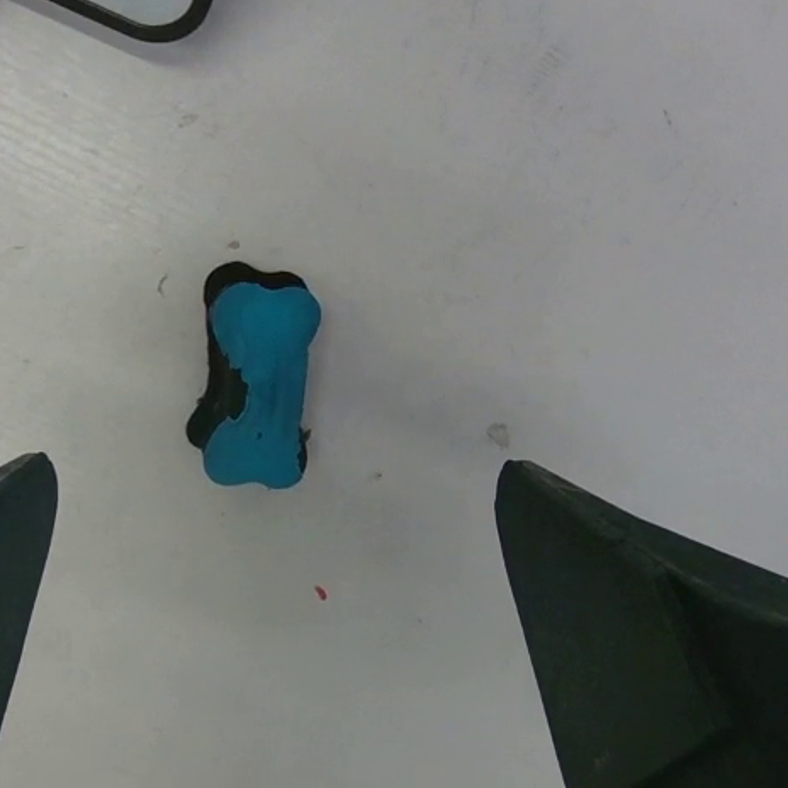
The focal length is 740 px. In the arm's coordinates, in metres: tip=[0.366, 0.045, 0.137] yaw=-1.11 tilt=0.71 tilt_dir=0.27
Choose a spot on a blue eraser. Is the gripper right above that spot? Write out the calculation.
Blue eraser: at (247, 432)
Going straight down, the gripper lands at: (226, 378)
Offset right in the image ≈ 0.007 m
Offset up in the image ≈ -0.019 m
Image right, in the arm's axes = (cos(yaw), sin(yaw)) = (cos(-1.11), sin(-1.11)) = (0.445, -0.896)
Image up, in the arm's axes = (-sin(yaw), cos(yaw)) = (0.896, 0.445)
Move = offset right · image right + offset up · image up = 0.007 · (0.445, -0.896) + (-0.019) · (0.896, 0.445) = (-0.014, -0.015) m
New position = tip + move = (0.366, 0.045) + (-0.014, -0.015) = (0.352, 0.030) m
Distance to move = √((-0.014)² + (-0.015)²) = 0.021 m
Lined up (within 0.02 m)? 0.021 ≥ 0.02, so no
